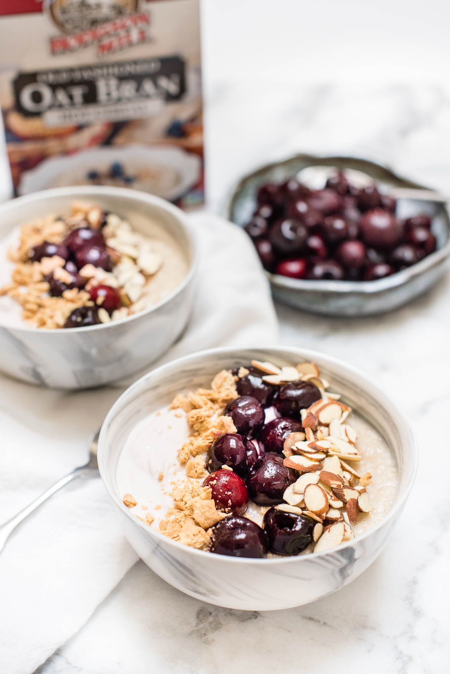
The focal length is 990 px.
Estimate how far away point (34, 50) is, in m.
0.64
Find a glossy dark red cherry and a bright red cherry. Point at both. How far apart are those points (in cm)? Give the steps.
Glossy dark red cherry: at (238, 538), depth ≈ 42.8 cm
Bright red cherry: at (228, 491), depth ≈ 45.2 cm
Gap in the image plane ≈ 1.7 cm
Depth gap = 45.2 − 42.8 = 2.4 cm
Distance = √(gap in the image plane² + depth gap²) = √(1.7² + 2.4²) = 2.9 cm
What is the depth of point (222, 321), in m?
0.60
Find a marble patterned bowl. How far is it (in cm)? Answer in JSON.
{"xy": [238, 571], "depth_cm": 41.3}
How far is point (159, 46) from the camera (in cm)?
65.5
